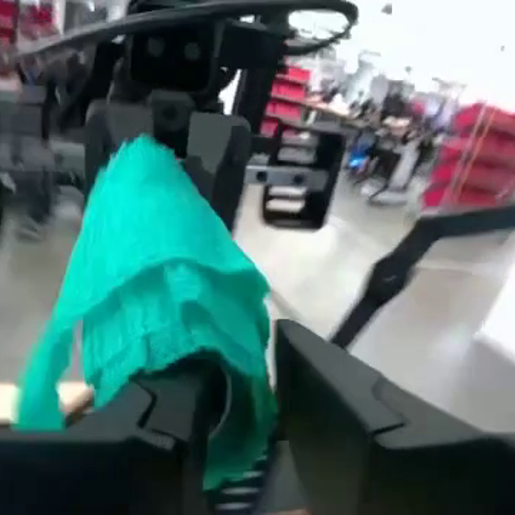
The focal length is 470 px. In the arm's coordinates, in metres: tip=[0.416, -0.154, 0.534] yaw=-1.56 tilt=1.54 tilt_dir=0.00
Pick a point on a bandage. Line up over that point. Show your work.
Bandage: at (163, 273)
Spot straight below the gripper: (243, 342)
Offset right in the picture ≈ -0.021 m
Offset up in the picture ≈ -0.003 m
Picture right, in the arm's axes = (cos(yaw), sin(yaw)) = (cos(-1.56), sin(-1.56)) = (0.011, -1.000)
Picture up, in the arm's axes = (-sin(yaw), cos(yaw)) = (1.000, 0.011)
Move = offset right × picture right + offset up × picture up = -0.021 × (0.011, -1.000) + (-0.003) × (1.000, 0.011) = (-0.003, 0.021) m
Goal = tip + move = (0.416, -0.154) + (-0.003, 0.021) = (0.413, -0.133) m
Distance to move = √((-0.003)² + 0.021²) = 0.021 m
Already lined up (within 0.02 m)? 0.021 ≥ 0.02, so no
